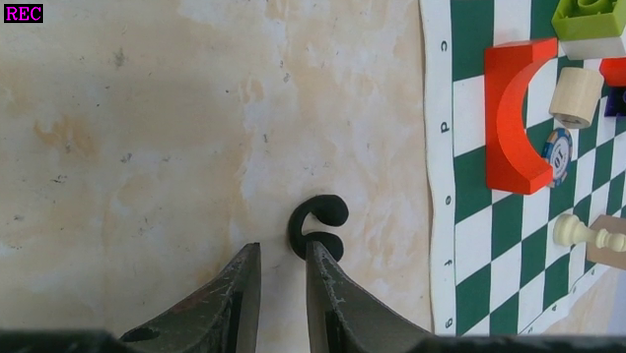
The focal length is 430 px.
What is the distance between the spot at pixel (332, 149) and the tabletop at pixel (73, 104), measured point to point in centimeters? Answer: 9.2
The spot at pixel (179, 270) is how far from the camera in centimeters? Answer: 13.4
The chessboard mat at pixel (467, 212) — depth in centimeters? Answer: 23.4
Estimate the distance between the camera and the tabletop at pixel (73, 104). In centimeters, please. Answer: 10.8
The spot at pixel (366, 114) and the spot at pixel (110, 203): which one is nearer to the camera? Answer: spot at pixel (110, 203)
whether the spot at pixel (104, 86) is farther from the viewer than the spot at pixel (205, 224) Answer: no
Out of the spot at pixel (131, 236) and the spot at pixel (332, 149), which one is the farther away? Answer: spot at pixel (332, 149)
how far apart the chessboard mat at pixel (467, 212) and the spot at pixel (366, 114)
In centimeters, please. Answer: 9.6
